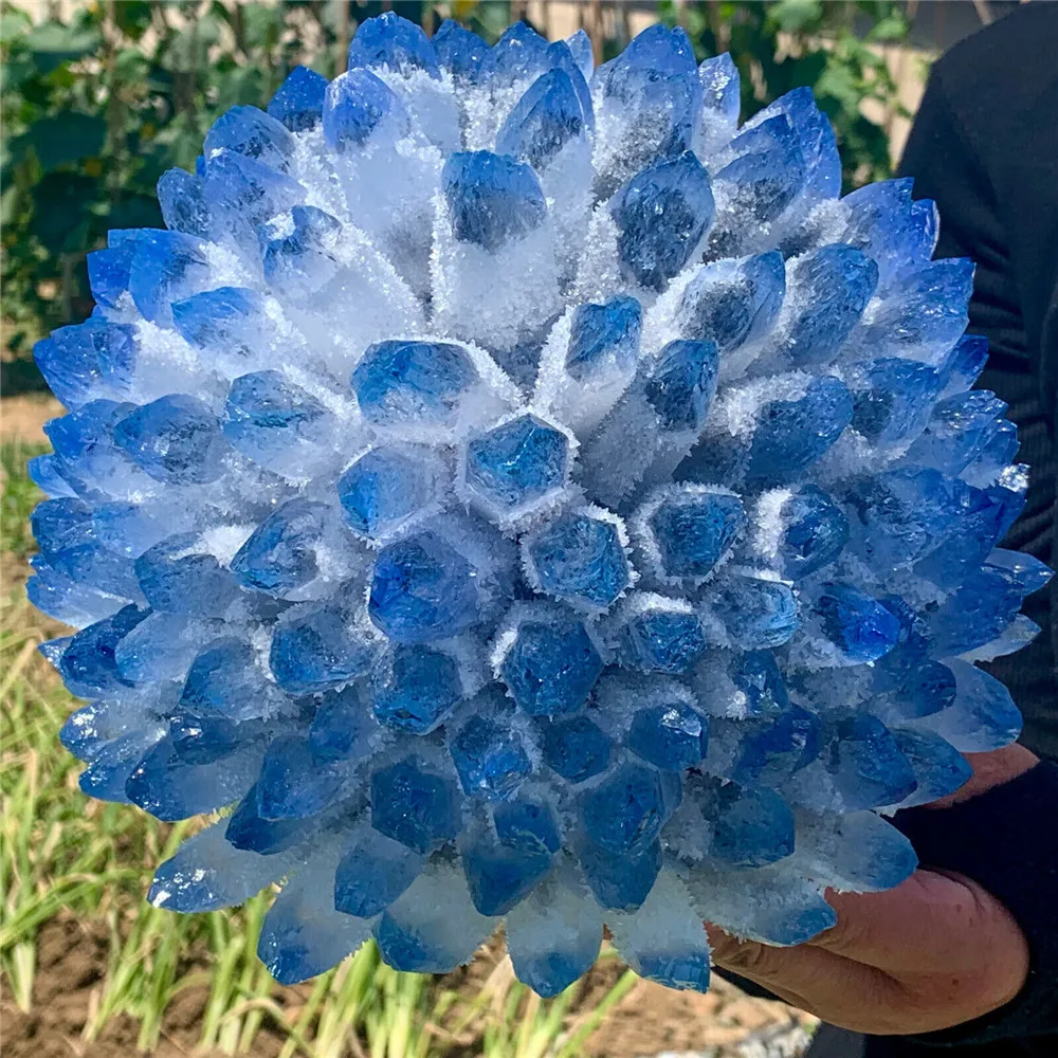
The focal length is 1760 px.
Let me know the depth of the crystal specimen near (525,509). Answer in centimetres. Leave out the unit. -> 39.4
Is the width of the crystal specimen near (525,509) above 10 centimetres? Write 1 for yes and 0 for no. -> 1
